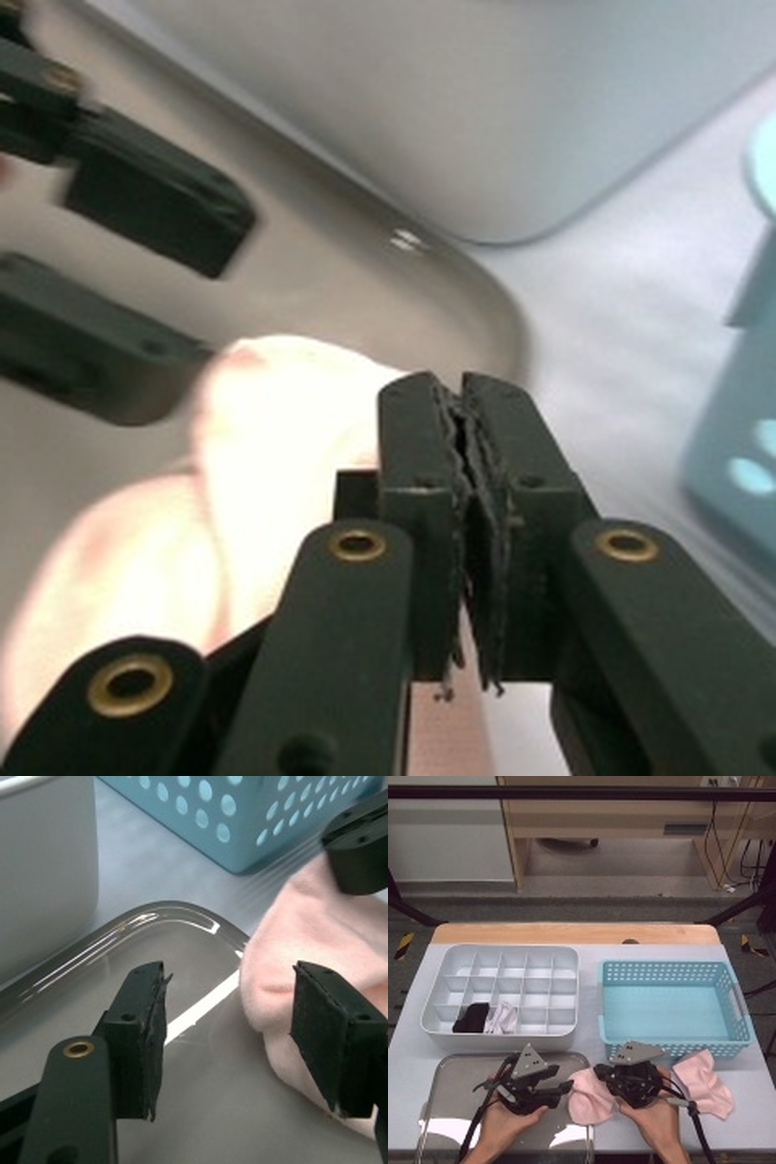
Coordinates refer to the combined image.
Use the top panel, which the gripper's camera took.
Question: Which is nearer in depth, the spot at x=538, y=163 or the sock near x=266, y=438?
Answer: The sock near x=266, y=438

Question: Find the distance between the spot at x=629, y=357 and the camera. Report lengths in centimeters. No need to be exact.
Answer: 18 cm

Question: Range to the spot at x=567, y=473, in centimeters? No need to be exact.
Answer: 8 cm

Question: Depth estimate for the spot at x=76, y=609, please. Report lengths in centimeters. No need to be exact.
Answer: 12 cm

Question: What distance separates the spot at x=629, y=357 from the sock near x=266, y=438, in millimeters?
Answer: 99 mm

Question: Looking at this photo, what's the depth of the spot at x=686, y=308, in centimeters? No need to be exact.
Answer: 18 cm

